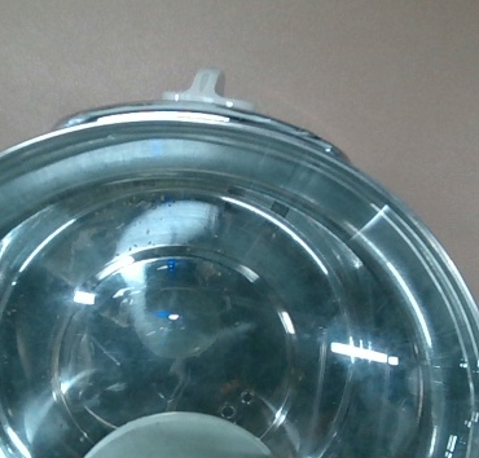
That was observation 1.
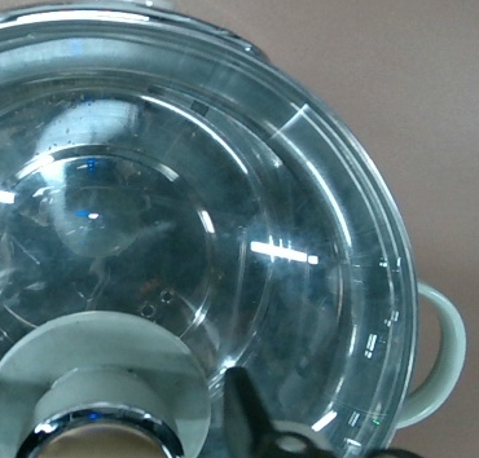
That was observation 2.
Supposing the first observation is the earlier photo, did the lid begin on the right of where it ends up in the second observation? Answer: yes
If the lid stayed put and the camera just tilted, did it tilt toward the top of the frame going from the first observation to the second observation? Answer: no
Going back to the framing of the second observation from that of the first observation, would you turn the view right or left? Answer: right
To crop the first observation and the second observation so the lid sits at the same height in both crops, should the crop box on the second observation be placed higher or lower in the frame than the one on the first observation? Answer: higher
